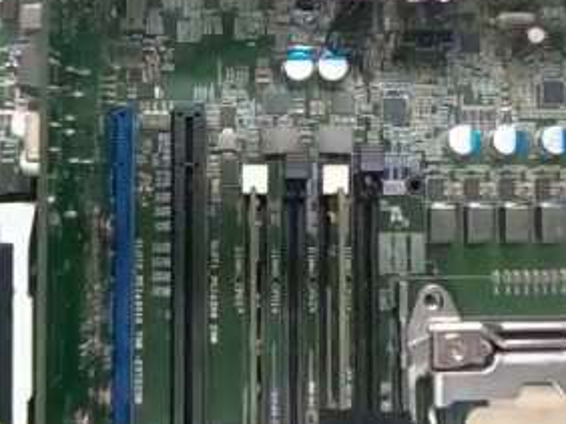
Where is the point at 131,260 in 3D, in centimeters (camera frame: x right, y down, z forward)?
(-4.2, 1.3, 22.3)

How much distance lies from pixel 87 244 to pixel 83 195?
0.039 ft

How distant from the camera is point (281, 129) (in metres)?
0.22

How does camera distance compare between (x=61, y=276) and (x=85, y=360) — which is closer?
(x=61, y=276)

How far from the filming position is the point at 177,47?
8.80 inches

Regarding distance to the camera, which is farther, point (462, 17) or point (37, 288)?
point (462, 17)

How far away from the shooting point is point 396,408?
22.5 centimetres

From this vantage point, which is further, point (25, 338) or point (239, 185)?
point (239, 185)

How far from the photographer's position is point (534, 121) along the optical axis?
0.22 metres

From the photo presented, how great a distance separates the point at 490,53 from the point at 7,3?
13.8 centimetres

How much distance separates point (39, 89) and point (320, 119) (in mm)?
92

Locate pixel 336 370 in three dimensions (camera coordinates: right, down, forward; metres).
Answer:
(0.015, 0.043, 0.224)

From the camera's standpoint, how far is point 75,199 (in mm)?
171

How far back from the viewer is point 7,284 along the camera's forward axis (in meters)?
0.15

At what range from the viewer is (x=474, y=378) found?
0.720 feet

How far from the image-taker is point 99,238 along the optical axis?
7.66 inches

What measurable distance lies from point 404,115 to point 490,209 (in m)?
0.04

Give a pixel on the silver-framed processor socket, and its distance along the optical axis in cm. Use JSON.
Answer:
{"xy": [538, 412], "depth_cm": 21.9}
